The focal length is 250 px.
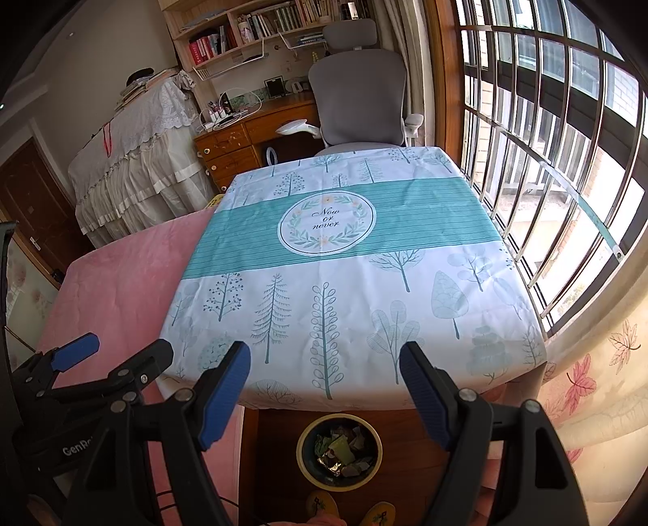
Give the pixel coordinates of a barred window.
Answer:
[559, 134]

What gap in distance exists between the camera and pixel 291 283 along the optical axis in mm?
413

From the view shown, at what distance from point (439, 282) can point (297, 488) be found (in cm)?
88.7

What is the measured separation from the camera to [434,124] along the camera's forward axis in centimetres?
93.1

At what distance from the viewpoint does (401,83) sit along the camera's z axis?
808 millimetres

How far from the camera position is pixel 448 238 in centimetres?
40.3

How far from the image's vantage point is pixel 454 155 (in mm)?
988

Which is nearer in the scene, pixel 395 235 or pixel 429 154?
pixel 395 235

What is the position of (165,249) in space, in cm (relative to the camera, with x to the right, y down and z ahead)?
(-62.0, -11.7, 81.8)

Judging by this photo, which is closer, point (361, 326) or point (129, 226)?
point (361, 326)

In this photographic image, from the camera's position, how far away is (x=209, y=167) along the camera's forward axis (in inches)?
52.37

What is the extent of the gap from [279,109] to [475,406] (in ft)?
4.633

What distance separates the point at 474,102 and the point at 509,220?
0.522 m

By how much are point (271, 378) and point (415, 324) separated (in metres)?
0.211

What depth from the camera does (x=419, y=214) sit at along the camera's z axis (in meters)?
0.455

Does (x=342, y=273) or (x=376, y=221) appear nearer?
(x=342, y=273)

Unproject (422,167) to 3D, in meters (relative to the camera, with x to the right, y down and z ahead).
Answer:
(0.255, -0.290, 0.563)

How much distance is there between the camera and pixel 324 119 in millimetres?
1055
